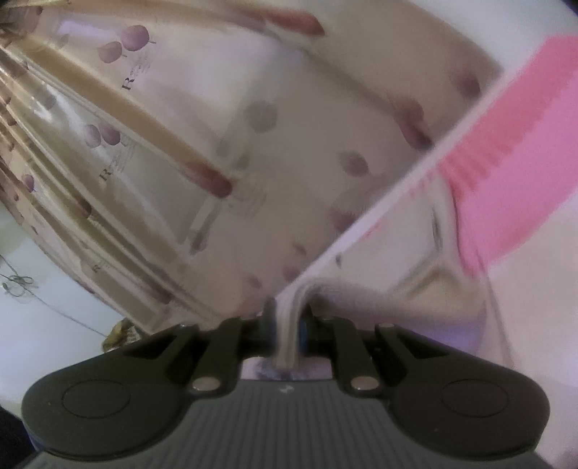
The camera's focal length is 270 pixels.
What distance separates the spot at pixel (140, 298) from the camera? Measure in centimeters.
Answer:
114.6 cm
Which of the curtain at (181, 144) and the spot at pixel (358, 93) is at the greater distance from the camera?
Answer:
The curtain at (181, 144)
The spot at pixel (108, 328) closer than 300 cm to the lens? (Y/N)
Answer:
Y
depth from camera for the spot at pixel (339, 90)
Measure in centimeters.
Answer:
47.7 cm
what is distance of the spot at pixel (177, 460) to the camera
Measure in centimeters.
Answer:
3.3 cm
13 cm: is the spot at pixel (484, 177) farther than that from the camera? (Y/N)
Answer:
Y
